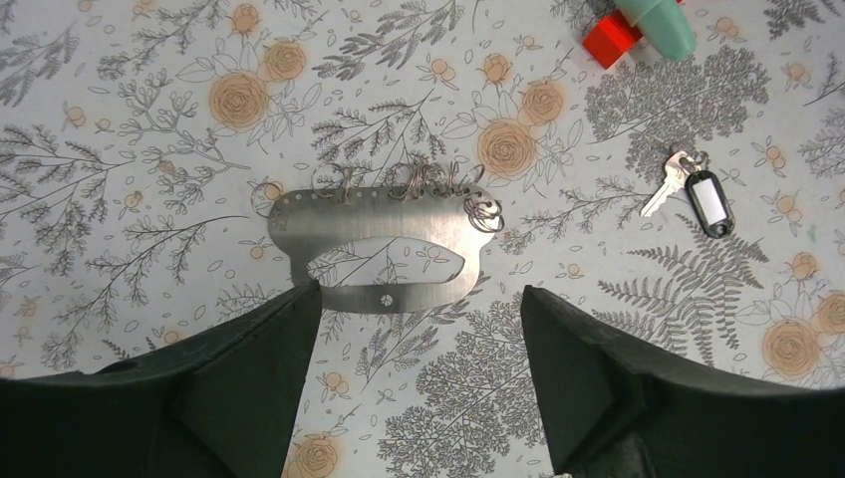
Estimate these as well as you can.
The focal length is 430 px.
[request] Should the end effector go left or right so it's aligned with the dark-tagged key near (698, 194)?
[reply] right
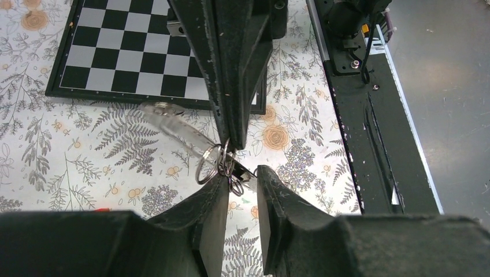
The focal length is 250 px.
[request] Should the end effector go left or right so it's aligned with the chessboard near (115, 57)?
[reply] left
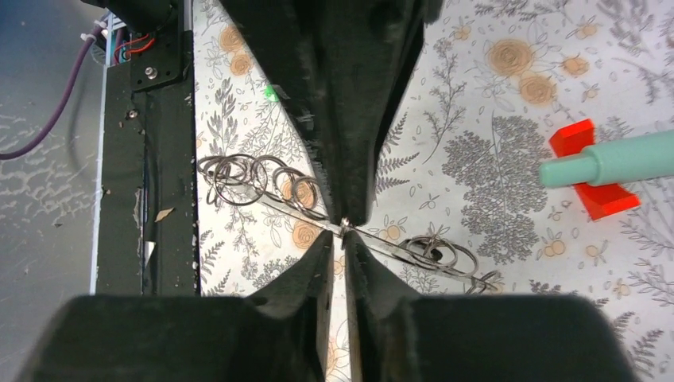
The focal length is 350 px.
[request] Should the end effector go left or right so it's aligned with the strap near (246, 175)?
[reply] left
